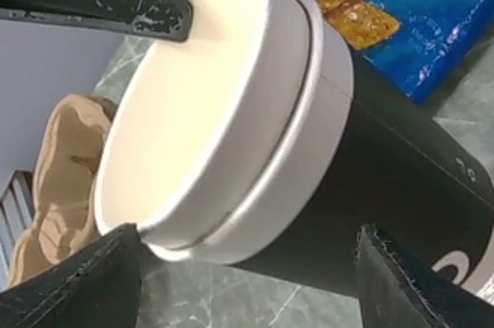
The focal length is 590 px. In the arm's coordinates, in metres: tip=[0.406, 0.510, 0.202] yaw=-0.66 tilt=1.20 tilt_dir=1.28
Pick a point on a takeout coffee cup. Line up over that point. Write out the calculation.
Takeout coffee cup: at (258, 142)
Spot straight below the gripper: (265, 234)
Gap right in the image ≈ 0.010 m
Gap up in the image ≈ 0.021 m
Image right, in the arm's axes = (cos(yaw), sin(yaw)) = (cos(-0.66), sin(-0.66)) = (0.790, -0.613)
Image up, in the arm's axes = (-sin(yaw), cos(yaw)) = (0.613, 0.790)
Move = gap right · image right + gap up · image up = 0.010 · (0.790, -0.613) + 0.021 · (0.613, 0.790) = (0.021, 0.010) m
Goal = tip + move = (0.406, 0.510) + (0.021, 0.010) = (0.427, 0.520) m
Distance to move = √(0.021² + 0.010²) = 0.023 m
Already lined up (within 0.02 m)? 0.023 ≥ 0.02, so no
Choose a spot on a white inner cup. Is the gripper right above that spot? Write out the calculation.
White inner cup: at (211, 103)
Spot straight below the gripper: (265, 234)
Gap right in the image ≈ -0.036 m
Gap up in the image ≈ 0.045 m
Image right, in the arm's axes = (cos(yaw), sin(yaw)) = (cos(-0.66), sin(-0.66)) = (0.790, -0.613)
Image up, in the arm's axes = (-sin(yaw), cos(yaw)) = (0.613, 0.790)
Move = gap right · image right + gap up · image up = -0.036 · (0.790, -0.613) + 0.045 · (0.613, 0.790) = (-0.001, 0.058) m
Goal = tip + move = (0.406, 0.510) + (-0.001, 0.058) = (0.405, 0.568) m
Distance to move = √((-0.001)² + 0.058²) = 0.058 m
Lined up (within 0.02 m)? 0.058 ≥ 0.02, so no
